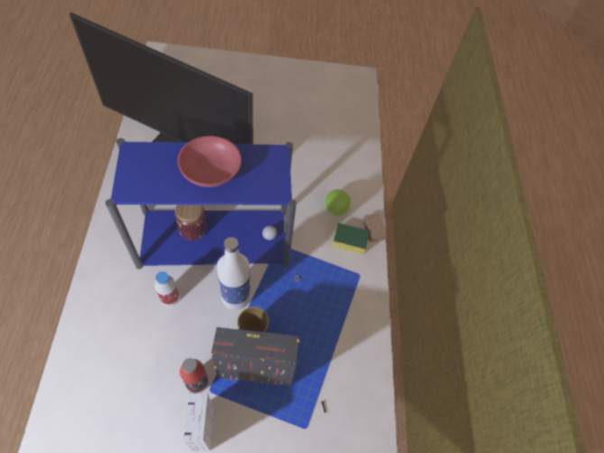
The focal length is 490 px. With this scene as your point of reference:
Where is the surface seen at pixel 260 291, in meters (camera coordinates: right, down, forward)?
(-0.114, 0.179, 1.355)

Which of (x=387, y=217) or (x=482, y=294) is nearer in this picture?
(x=482, y=294)

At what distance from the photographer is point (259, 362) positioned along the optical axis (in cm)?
107.7

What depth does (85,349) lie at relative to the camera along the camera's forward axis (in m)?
1.245

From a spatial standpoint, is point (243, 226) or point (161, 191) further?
point (243, 226)

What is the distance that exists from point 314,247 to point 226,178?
1.312ft

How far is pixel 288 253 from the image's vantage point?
1.337m

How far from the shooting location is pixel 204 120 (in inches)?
52.74

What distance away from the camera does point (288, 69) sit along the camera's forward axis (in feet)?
5.956

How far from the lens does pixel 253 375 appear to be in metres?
1.174

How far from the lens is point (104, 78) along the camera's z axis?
55.41 inches

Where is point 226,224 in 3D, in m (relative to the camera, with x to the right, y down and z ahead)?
(-0.220, -0.007, 1.444)

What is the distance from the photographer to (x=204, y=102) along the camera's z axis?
1278mm

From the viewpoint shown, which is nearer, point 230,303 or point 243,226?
point 230,303

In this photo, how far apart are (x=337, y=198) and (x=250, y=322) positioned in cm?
44.1

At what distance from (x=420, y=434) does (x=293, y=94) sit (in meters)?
1.378

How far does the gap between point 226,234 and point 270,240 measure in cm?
12.7
